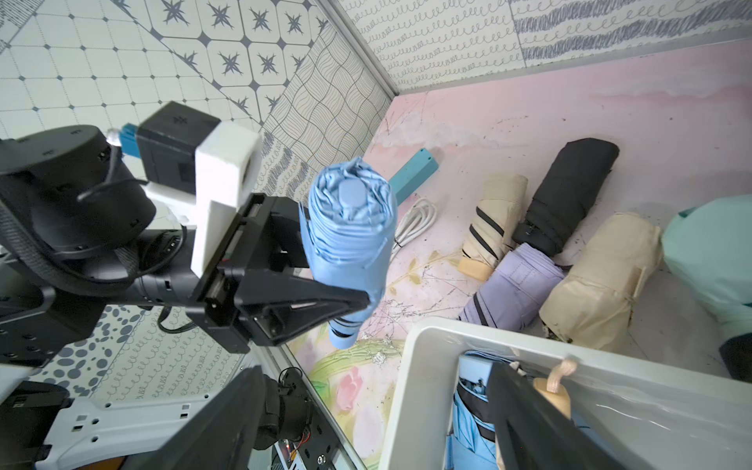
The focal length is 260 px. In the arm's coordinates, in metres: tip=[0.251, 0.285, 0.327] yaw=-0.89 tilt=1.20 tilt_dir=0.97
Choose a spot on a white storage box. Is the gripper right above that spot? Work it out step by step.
White storage box: pixel (672, 416)
Spot straight below the gripper: (539, 423)
Error right in the image ≈ 0.112 m
Error up in the image ≈ 0.003 m
Image right, in the arm's axes = (cos(yaw), sin(yaw)) = (cos(-0.89), sin(-0.89)) = (0.629, -0.777)
Image up, in the arm's axes = (-sin(yaw), cos(yaw)) = (0.777, 0.629)
Move = error right × image right + error up × image up = 0.112 × (0.629, -0.777) + 0.003 × (0.777, 0.629) = (0.073, -0.085) m
New position = tip + move = (0.251, 0.285) + (0.073, -0.085) = (0.324, 0.200) m
Distance to move = √(0.073² + (-0.085)²) = 0.112 m
Lined up (within 0.02 m)? 0.112 ≥ 0.02, so no
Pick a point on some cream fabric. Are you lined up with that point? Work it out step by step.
Cream fabric: pixel (586, 310)
Spot straight below the gripper: (539, 423)
Error right in the image ≈ 0.082 m
Error up in the image ≈ 0.083 m
Image right, in the arm's axes = (cos(yaw), sin(yaw)) = (cos(-0.89), sin(-0.89)) = (0.629, -0.777)
Image up, in the arm's axes = (-sin(yaw), cos(yaw)) = (0.777, 0.629)
Move = error right × image right + error up × image up = 0.082 × (0.629, -0.777) + 0.083 × (0.777, 0.629) = (0.116, -0.012) m
New position = tip + move = (0.251, 0.285) + (0.116, -0.012) = (0.367, 0.273) m
Distance to move = √(0.116² + (-0.012)²) = 0.117 m
Lined up (within 0.02 m)? 0.117 ≥ 0.02, so no
